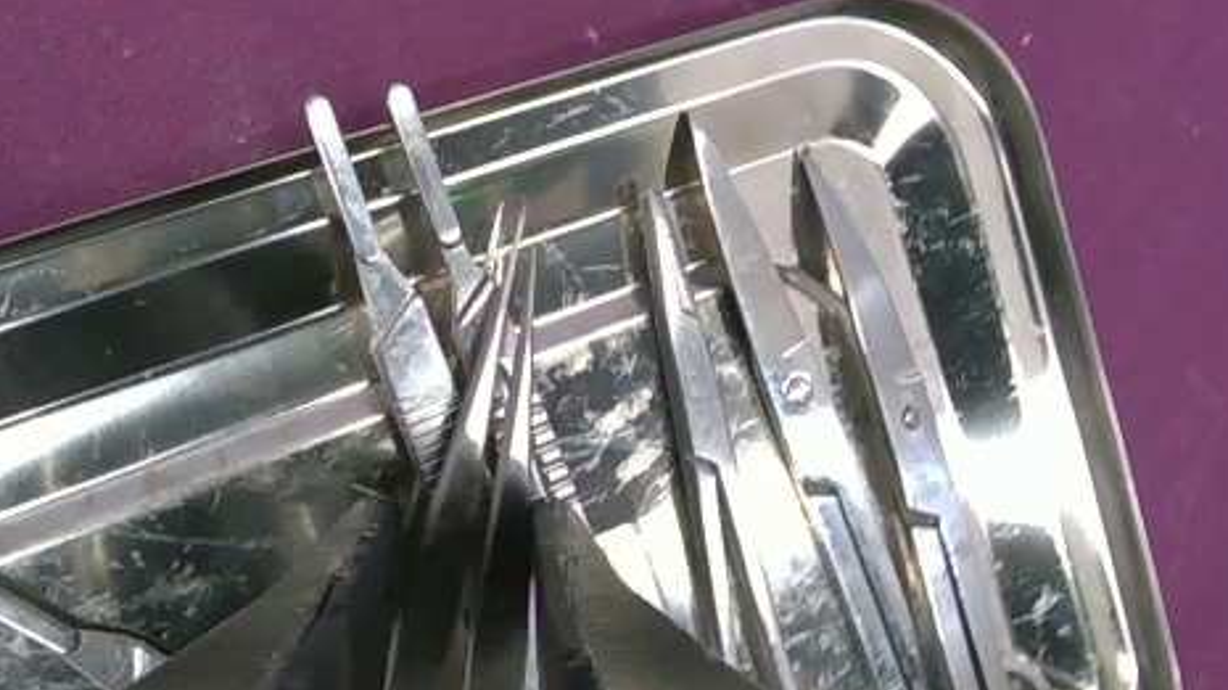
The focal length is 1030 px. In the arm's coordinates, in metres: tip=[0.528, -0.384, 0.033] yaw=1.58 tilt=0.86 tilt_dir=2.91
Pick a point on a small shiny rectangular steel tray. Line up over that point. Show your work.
Small shiny rectangular steel tray: pixel (120, 405)
Spot straight below the gripper: (464, 511)
Offset right in the image ≈ -0.048 m
Offset up in the image ≈ 0.015 m
Image right, in the arm's axes = (cos(yaw), sin(yaw)) = (cos(1.58), sin(1.58)) = (-0.009, 1.000)
Image up, in the arm's axes = (-sin(yaw), cos(yaw)) = (-1.000, -0.009)
Move = offset right × image right + offset up × image up = -0.048 × (-0.009, 1.000) + 0.015 × (-1.000, -0.009) = (-0.015, -0.048) m
Goal = tip + move = (0.528, -0.384) + (-0.015, -0.048) = (0.513, -0.432) m
Length of the move = √((-0.015)² + (-0.048)²) = 0.050 m
Lined up before the move (within 0.02 m)? 0.050 ≥ 0.02, so no
